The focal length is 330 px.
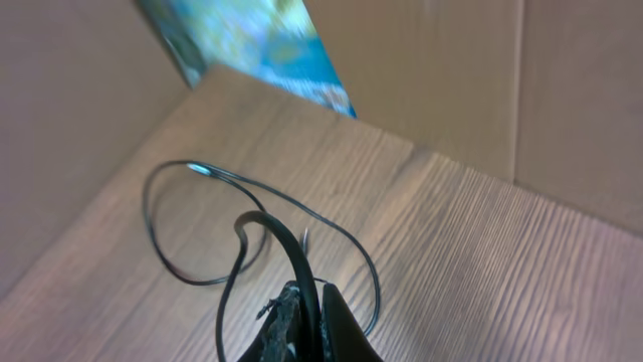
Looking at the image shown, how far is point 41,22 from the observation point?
35.1 centimetres

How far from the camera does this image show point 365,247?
403 millimetres

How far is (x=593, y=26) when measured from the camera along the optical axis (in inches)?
8.48

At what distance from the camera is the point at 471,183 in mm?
420

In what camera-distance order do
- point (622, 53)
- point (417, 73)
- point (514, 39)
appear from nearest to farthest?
point (622, 53) < point (514, 39) < point (417, 73)

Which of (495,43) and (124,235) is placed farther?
(124,235)

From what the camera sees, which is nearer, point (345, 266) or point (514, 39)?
point (514, 39)

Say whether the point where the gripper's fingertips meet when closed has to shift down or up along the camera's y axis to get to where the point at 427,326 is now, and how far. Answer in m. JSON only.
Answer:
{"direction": "down", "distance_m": 0.127}

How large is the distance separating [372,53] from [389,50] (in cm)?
2.3

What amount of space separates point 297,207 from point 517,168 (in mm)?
272

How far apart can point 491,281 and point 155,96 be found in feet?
1.75

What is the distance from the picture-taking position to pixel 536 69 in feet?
0.86

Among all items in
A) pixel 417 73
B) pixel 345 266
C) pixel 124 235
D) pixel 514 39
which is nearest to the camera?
pixel 514 39

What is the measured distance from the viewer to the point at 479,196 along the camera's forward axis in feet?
1.35

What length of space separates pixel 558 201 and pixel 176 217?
49.6 centimetres

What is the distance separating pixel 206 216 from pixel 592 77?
0.44 m

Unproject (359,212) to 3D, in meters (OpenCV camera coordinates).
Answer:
(0.052, 0.043, 0.423)

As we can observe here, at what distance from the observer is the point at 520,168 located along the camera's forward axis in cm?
37.5

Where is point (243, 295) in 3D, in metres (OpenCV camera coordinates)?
(-0.092, 0.142, 0.399)

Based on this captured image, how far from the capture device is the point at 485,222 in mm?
396

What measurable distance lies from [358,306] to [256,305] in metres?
0.12

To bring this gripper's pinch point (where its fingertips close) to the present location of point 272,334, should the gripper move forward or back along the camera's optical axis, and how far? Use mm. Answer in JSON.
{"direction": "back", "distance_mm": 31}

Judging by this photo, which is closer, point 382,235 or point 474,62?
point 474,62

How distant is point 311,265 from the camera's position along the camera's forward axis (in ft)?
1.32

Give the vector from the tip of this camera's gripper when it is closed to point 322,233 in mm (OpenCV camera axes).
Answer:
(4, 35, 323)

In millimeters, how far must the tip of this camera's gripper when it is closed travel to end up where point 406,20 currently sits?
278

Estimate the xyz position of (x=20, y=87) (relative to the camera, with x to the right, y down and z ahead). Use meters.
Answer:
(-0.330, -0.101, 0.357)
